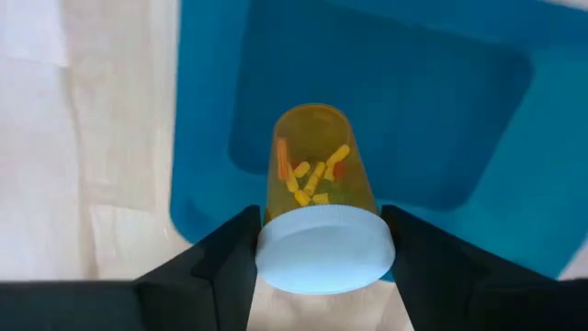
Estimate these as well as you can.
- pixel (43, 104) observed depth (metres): 0.178
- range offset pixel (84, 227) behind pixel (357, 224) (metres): 0.131
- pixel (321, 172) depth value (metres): 0.099
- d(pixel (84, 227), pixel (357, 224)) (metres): 0.217
